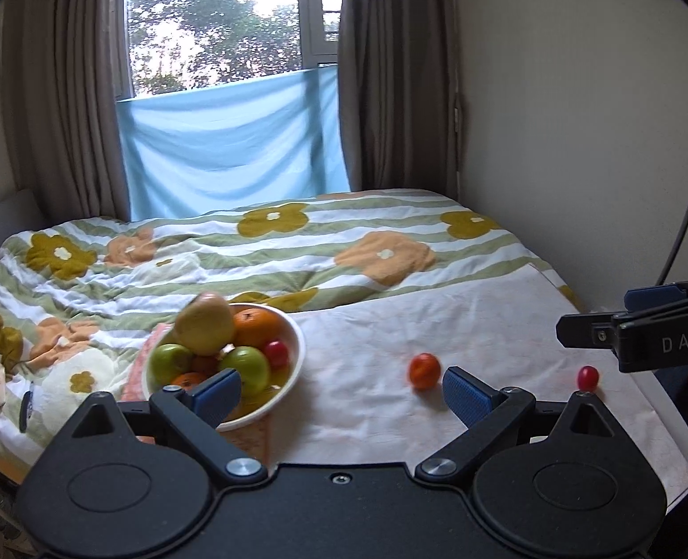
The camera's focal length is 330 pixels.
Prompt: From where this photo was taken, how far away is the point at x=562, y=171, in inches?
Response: about 34.6 in

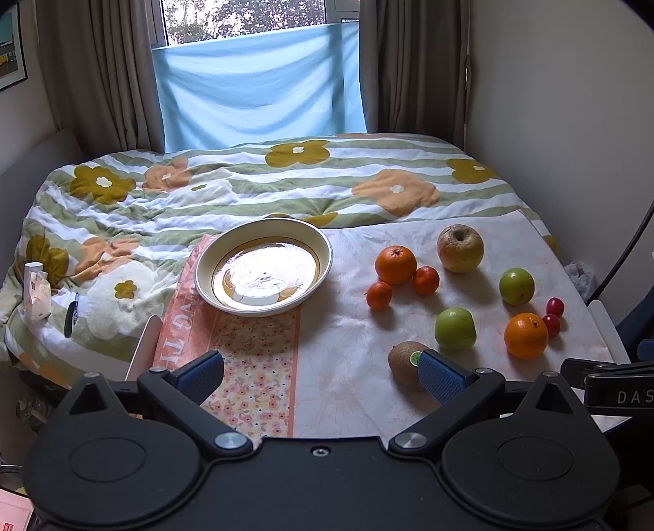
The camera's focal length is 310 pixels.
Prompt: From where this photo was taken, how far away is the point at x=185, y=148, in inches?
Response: about 60.3 in

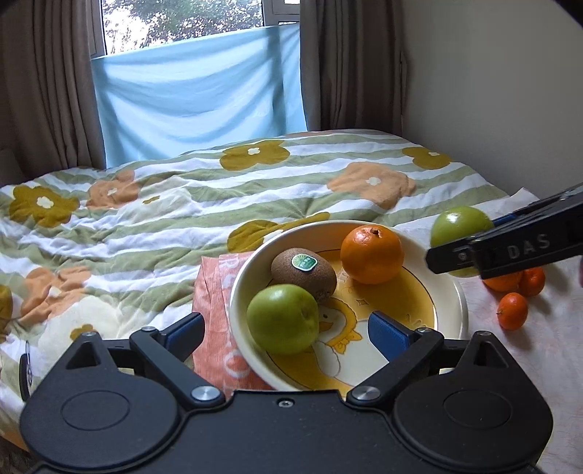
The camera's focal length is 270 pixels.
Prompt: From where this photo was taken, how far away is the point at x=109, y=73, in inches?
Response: about 37.0 in

